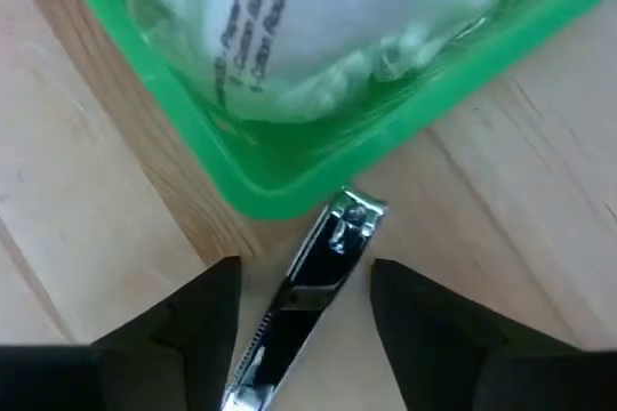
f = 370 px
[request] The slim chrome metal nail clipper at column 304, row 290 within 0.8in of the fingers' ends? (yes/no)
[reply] Yes
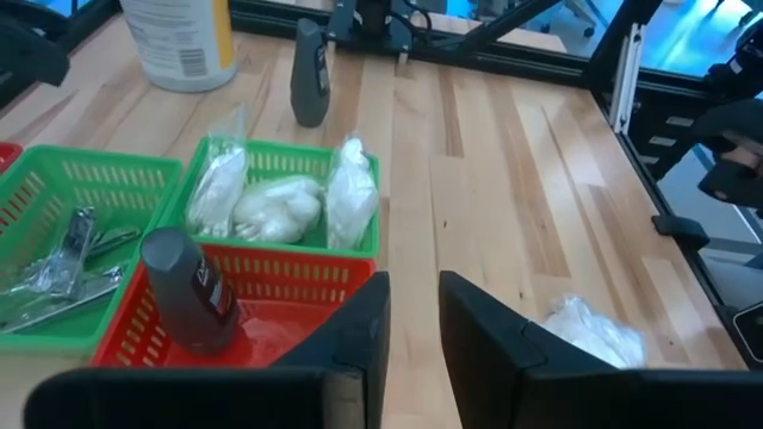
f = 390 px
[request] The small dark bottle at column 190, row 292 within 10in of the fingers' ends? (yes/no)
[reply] Yes
